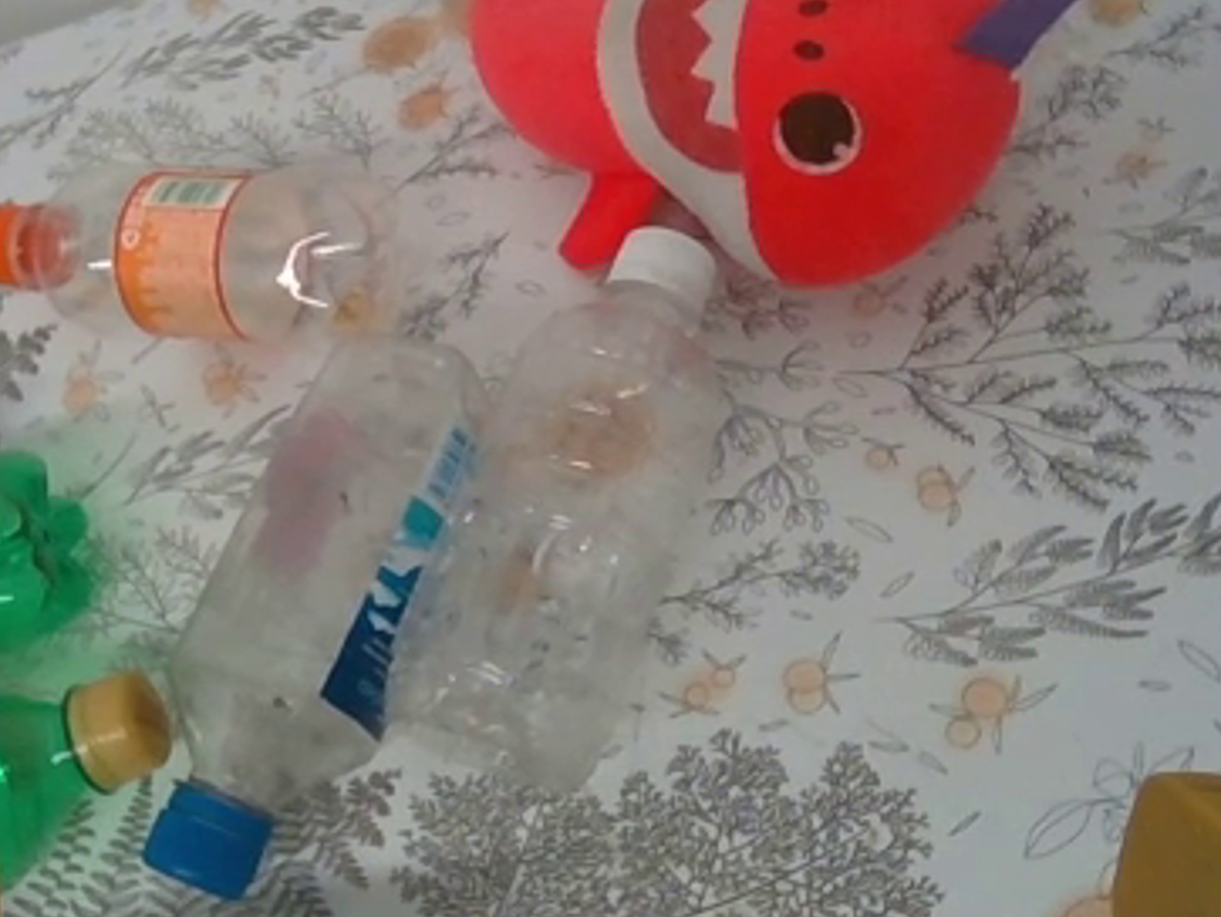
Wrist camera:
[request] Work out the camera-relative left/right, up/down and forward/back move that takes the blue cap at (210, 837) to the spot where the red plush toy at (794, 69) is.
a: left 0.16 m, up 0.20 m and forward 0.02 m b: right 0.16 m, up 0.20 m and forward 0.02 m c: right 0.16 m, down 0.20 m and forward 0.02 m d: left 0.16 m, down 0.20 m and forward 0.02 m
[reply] b
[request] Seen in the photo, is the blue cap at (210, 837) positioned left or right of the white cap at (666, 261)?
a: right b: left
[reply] b
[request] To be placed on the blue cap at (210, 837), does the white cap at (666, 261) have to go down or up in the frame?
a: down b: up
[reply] a
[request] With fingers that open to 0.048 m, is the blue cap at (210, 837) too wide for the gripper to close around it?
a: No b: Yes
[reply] a
